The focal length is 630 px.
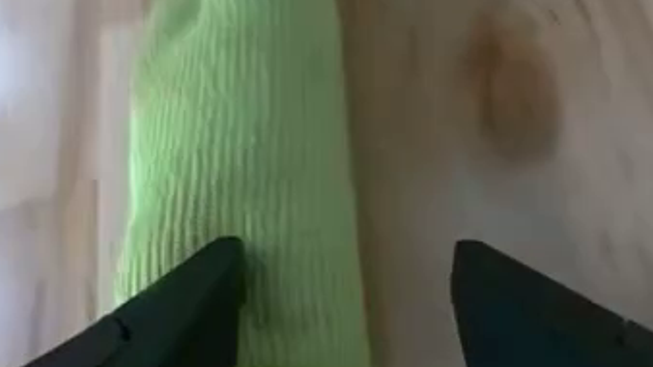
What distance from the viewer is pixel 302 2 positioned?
4.92 inches

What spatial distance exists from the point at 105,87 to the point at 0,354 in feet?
0.228

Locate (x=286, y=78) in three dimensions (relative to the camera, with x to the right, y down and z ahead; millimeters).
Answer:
(-8, -20, 120)

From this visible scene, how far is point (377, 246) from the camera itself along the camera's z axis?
12.5cm

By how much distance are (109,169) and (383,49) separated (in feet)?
0.236

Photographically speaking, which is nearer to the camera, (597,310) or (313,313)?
(597,310)

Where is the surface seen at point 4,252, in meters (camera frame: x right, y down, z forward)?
(-0.081, 0.017, 0.154)

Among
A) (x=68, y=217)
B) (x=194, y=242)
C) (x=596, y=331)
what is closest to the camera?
(x=596, y=331)

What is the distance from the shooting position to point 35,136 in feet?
0.533

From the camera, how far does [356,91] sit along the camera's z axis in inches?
5.40

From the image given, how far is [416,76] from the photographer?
0.133 meters

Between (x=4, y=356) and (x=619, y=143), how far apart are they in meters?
0.140

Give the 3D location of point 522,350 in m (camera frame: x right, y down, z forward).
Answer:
(0.025, 0.021, 0.082)

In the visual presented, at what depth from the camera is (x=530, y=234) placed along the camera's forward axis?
0.116m

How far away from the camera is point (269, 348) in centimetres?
10.8

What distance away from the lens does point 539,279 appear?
8.9 centimetres

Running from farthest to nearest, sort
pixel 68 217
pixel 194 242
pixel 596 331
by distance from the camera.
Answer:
pixel 68 217
pixel 194 242
pixel 596 331

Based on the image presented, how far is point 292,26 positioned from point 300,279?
4.9cm

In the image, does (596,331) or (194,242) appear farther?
(194,242)

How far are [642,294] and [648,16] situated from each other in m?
0.054

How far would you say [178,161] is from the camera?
117 mm
